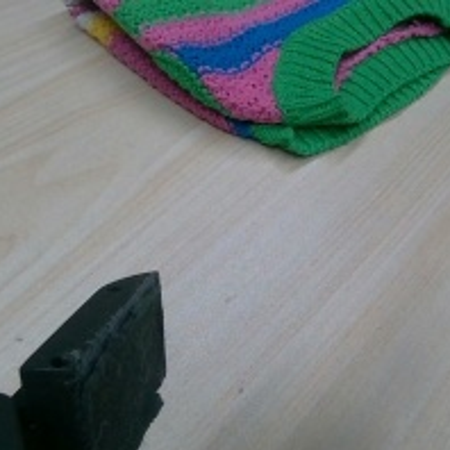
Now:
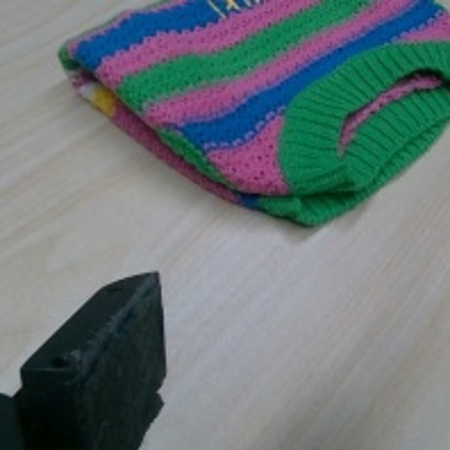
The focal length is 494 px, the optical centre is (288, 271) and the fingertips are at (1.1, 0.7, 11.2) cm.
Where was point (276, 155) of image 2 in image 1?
[270, 84]
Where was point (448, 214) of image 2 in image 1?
[441, 154]
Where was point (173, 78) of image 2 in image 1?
[171, 5]
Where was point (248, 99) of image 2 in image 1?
[245, 31]
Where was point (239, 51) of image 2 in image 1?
out of view
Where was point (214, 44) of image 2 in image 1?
out of view
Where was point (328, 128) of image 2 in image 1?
[324, 62]
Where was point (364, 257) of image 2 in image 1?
[355, 189]
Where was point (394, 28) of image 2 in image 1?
out of view
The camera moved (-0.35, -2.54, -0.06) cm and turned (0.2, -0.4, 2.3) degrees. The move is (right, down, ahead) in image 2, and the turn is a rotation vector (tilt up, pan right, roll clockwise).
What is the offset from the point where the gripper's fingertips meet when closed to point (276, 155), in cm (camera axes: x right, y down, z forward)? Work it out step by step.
Same point in image 1: (270, 84)
Lens distortion: small
Corrected for the turn = (270, 84) rotated by (-0.2, 0.4, -2.3) degrees = (266, 87)
Parallax in y = 87 − 155 = -68 px
Pixels from centre = 87 − 271 = -184 px
Depth = (focal length × move down − pixels from centre × move ahead) / parallax = (494 × (-2.54) − (-184) × (-0.06)) / (-68) = (-1254.76 − 11.04) / (-68) = -1265.8 / (-68) = 18.6 cm
Right of the camera = (x − centre x) × depth / focal length = (276 − 288) × 18.6 / 494 = -0.5 cm
Down from the camera = (y − centre y) × depth / focal length = (155 − 271) × 18.6 / 494 = -4.4 cm
From the fingertips = (right, down, depth) − fingertips = (-0.5, -4.4, 18.6) − (1.1, 0.7, 11.2) = (-1.6, -5.1, 7.4) cm
Between the fingers? no
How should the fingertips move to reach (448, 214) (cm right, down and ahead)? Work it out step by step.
Same point in image 1: (441, 154)
Lens distortion: small
Corrected for the turn = (441, 154) rotated by (-0.2, 0.4, -2.3) degrees = (440, 149)
Parallax in y = 149 − 214 = -65 px
Pixels from centre = 149 − 271 = -122 px
Depth = (focal length × move down − pixels from centre × move ahead) / parallax = (494 × (-2.54) − (-122) × (-0.06)) / (-65) = (-1254.76 − 7.32) / (-65) = -1262.08 / (-65) = 19.4 cm
Right of the camera = (x − centre x) × depth / focal length = (448 − 288) × 19.4 / 494 = 6.3 cm
Down from the camera = (y − centre y) × depth / focal length = (214 − 271) × 19.4 / 494 = -2.2 cm
From the fingertips = (right, down, depth) − fingertips = (6.3, -2.2, 19.4) − (1.1, 0.7, 11.2) = (5.2, -2.9, 8.2) cm
Between the fingers? no
